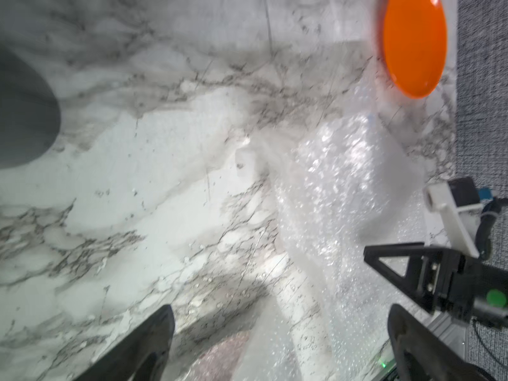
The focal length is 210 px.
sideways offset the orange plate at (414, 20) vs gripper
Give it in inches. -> 8.1 in right
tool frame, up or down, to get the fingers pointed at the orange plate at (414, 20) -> up
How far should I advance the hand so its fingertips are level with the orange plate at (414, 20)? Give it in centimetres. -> approximately 33.1 cm
